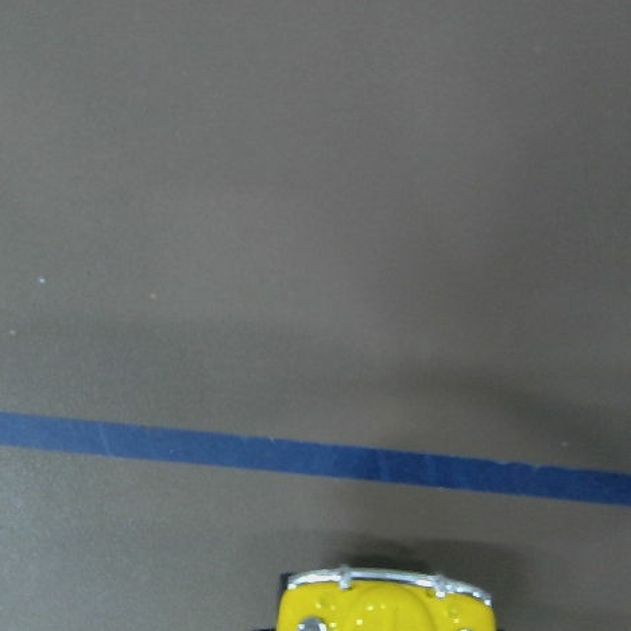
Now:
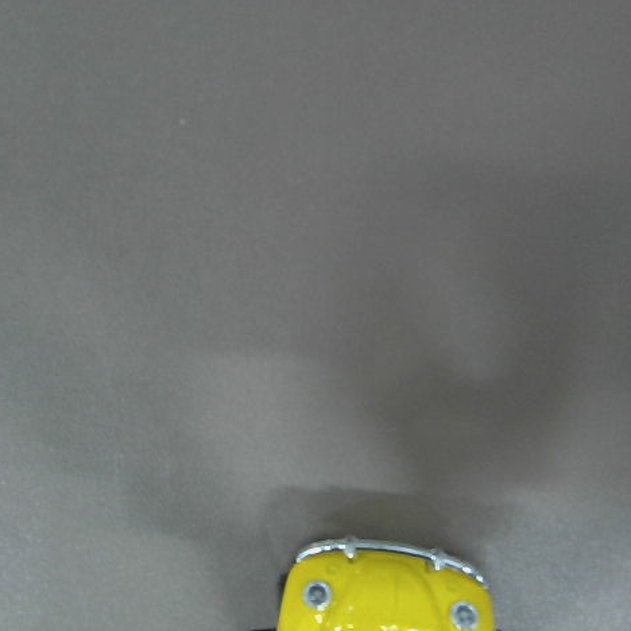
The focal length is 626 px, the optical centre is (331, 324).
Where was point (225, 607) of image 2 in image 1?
out of view
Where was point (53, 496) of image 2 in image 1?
out of view
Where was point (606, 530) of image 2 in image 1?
out of view
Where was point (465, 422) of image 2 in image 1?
out of view
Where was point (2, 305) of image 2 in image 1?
out of view
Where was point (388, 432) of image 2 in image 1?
out of view
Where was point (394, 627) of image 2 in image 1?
out of view
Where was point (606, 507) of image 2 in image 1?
out of view
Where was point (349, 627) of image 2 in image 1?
out of view
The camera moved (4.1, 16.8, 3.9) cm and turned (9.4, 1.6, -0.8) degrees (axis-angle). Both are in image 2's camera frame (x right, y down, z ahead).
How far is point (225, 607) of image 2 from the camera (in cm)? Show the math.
Match in image 1: out of view, so can't triangulate
Depth ≈ 15.4 cm
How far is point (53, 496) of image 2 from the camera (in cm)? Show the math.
Match in image 1: out of view, so can't triangulate
Depth ≈ 14.8 cm
